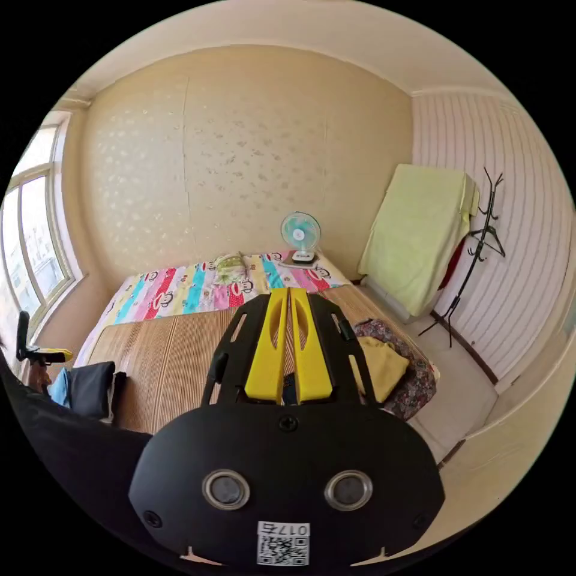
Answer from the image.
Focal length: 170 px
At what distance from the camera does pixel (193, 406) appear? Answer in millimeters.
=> It's about 419 millimeters away.
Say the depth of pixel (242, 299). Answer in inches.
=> Around 35.0 inches.
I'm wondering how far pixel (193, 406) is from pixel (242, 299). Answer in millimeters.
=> About 578 millimeters, straight-line.
